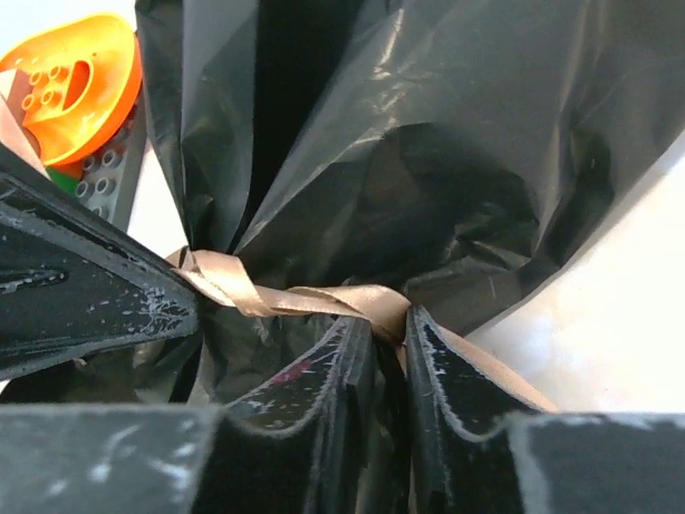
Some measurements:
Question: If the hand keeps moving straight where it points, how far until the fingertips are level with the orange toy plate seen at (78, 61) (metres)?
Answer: 0.168 m from the fingertips.

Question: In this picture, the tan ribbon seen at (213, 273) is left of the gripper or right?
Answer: Left, I think.

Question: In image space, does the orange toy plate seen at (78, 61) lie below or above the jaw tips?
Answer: The orange toy plate seen at (78, 61) appears above the jaw tips in the picture.

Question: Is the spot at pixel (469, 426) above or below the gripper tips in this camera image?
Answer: In the camera image, the spot at pixel (469, 426) is below the gripper tips.

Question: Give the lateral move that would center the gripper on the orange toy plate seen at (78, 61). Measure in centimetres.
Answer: From here, 17.2 cm left.

